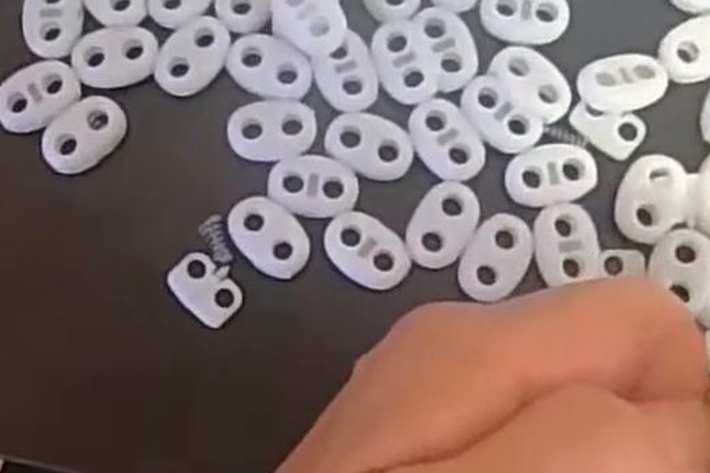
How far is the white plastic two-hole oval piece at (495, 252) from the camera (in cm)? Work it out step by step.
Endpoints: (495, 214), (495, 301)
Actual size ≈ 2.1 cm
Size in the image = 301 - 214 = 87 px
Focal length ≈ 1000 px
Distance from the camera = focal length * actual size / size in the image = 1000 * 2.1 / 87 = 24.1 cm
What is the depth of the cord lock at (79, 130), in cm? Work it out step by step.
Endpoints: (48, 166), (119, 105)
Actual size ≈ 2.4 cm
Size in the image = sqrt((119 - 48)^2 + (166 - 105)^2) = 94 px
Distance from the camera = focal length * actual size / size in the image = 1000 * 2.4 / 94 = 25.5 cm
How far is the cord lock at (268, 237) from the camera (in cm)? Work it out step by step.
Endpoints: (237, 203), (301, 271)
Actual size ≈ 2.3 cm
Size in the image = sqrt((301 - 237)^2 + (271 - 203)^2) = 93 px
Distance from the camera = focal length * actual size / size in the image = 1000 * 2.3 / 93 = 24.7 cm
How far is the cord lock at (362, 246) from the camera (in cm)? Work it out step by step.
Endpoints: (328, 224), (403, 280)
Actual size ≈ 2.3 cm
Size in the image = sqrt((403 - 328)^2 + (280 - 224)^2) = 94 px
Distance from the camera = focal length * actual size / size in the image = 1000 * 2.3 / 94 = 24.5 cm
